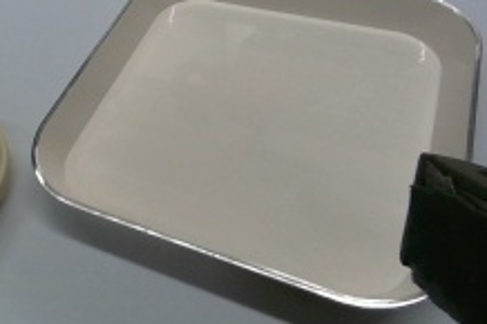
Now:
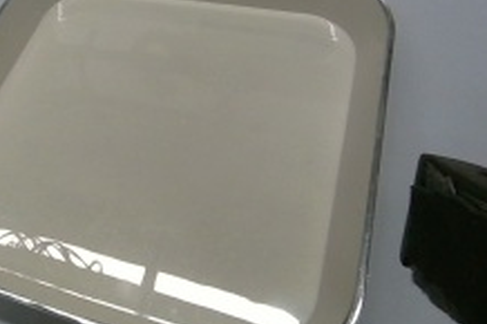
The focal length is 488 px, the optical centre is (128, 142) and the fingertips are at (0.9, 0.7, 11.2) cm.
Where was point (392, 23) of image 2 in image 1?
[479, 43]
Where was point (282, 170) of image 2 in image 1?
[372, 159]
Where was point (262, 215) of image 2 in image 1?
[353, 190]
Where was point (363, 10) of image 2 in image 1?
[451, 31]
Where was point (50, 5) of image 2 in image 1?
[162, 9]
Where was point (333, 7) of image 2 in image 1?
[423, 27]
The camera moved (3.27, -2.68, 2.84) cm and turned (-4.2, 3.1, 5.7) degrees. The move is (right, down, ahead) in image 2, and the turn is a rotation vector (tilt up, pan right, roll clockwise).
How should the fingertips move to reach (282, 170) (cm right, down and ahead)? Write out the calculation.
Same point in image 1: (372, 159)
Lens distortion: small
Without the rotation = (372, 159) rotated by (4.2, -3.1, -5.7) degrees = (339, 101)
Disparity in y = 101 − 170 = -69 px
Pixels from centre = 101 − 142 = -41 px
Depth = (focal length × move down − pixels from centre × move ahead) / disparity = (488 × (-2.68) − (-41) × 2.84) / (-69) = (-1307.84 − (-116.44)) / (-69) = -1191.4 / (-69) = 17.3 cm
Right of the camera = (x − centre x) × depth / focal length = (282 − 128) × 17.3 / 488 = 5.5 cm
Down from the camera = (y − centre y) × depth / focal length = (170 − 142) × 17.3 / 488 = 1.0 cm
From the fingertips = (right, down, depth) − fingertips = (5.5, 1.0, 17.3) − (0.9, 0.7, 11.2) = (4.6, 0.3, 6.1) cm
Would the fingertips close on that exact spot? no
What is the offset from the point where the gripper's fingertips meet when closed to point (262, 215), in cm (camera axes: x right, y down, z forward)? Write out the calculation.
Same point in image 1: (353, 190)
Lens distortion: small
Without the rotation = (353, 190) rotated by (4.2, -3.1, -5.7) degrees = (323, 133)
Disparity in y = 133 − 215 = -82 px
Pixels from centre = 133 − 142 = -9 px
Depth = (focal length × move down − pixels from centre × move ahead) / disparity = (488 × (-2.68) − (-9) × 2.84) / (-82) = (-1307.84 − (-25.56)) / (-82) = -1282.28 / (-82) = 15.6 cm
Right of the camera = (x − centre x) × depth / focal length = (262 − 128) × 15.6 / 488 = 4.3 cm
Down from the camera = (y − centre y) × depth / focal length = (215 − 142) × 15.6 / 488 = 2.3 cm
From the fingertips = (right, down, depth) − fingertips = (4.3, 2.3, 15.6) − (0.9, 0.7, 11.2) = (3.4, 1.6, 4.4) cm
Would the fingertips close on that exact spot? no
